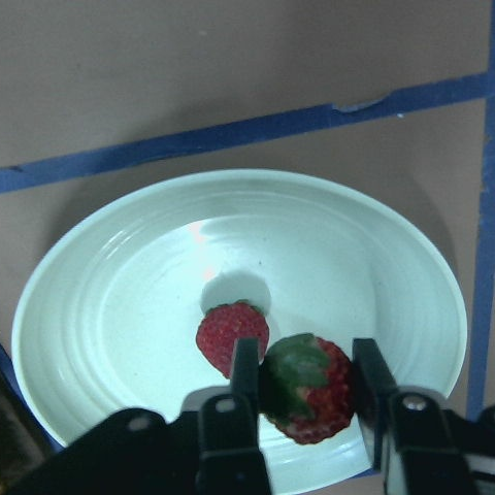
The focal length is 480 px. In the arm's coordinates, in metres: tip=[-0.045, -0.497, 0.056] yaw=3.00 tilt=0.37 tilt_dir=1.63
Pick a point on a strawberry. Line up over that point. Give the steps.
Strawberry: at (304, 373)
Spot straight below the gripper: (308, 362)
Gap right in the image ≈ -0.003 m
Gap up in the image ≈ 0.010 m (measured parallel to the ground, though from here the point appears below the landing spot)
Image right, in the arm's axes = (cos(yaw), sin(yaw)) = (cos(3.00), sin(3.00)) = (-0.990, 0.141)
Image up, in the arm's axes = (-sin(yaw), cos(yaw)) = (-0.141, -0.990)
Move = gap right × image right + gap up × image up = -0.003 × (-0.990, 0.141) + 0.010 × (-0.141, -0.990) = (0.002, -0.010) m
Target = tip + move = (-0.045, -0.497) + (0.002, -0.010) = (-0.043, -0.507) m
Length of the move = √(0.002² + (-0.010)²) = 0.010 m
Lined up before moving (within 0.02 m)? 0.010 < 0.02, so yes
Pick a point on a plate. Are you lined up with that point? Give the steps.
Plate: at (334, 267)
Spot straight below the gripper: (308, 362)
Gap right in the image ≈ 0.019 m
Gap up in the image ≈ -0.002 m
Image right, in the arm's axes = (cos(yaw), sin(yaw)) = (cos(3.00), sin(3.00)) = (-0.990, 0.141)
Image up, in the arm's axes = (-sin(yaw), cos(yaw)) = (-0.141, -0.990)
Move = gap right × image right + gap up × image up = 0.019 × (-0.990, 0.141) + (-0.002) × (-0.141, -0.990) = (-0.019, 0.005) m
Target = tip + move = (-0.045, -0.497) + (-0.019, 0.005) = (-0.064, -0.492) m
Length of the move = √((-0.019)² + 0.005²) = 0.01965 m
Lined up (within 0.02 m)? 0.01965 < 0.02, so yes
